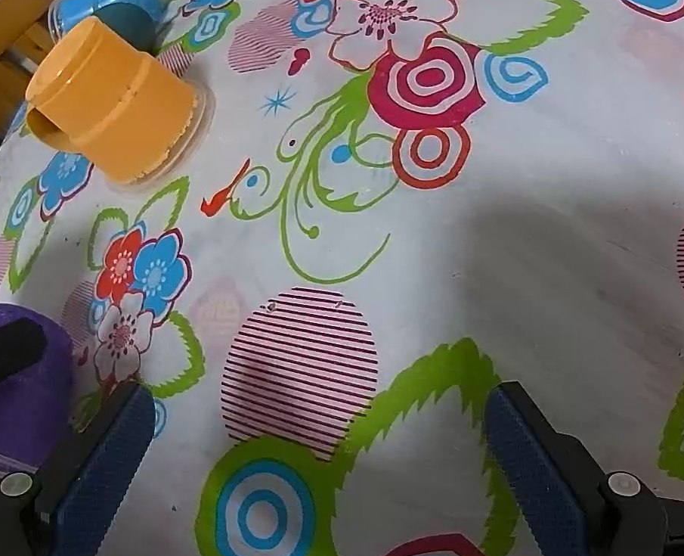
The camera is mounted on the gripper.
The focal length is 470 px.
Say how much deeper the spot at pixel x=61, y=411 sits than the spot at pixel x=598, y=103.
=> 3.2 cm
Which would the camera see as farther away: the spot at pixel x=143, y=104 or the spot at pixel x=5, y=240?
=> the spot at pixel x=5, y=240
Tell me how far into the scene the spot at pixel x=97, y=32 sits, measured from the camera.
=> 16.7 cm
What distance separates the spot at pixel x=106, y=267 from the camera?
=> 21.7 cm
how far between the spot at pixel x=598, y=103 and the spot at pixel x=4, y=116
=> 109.5 cm
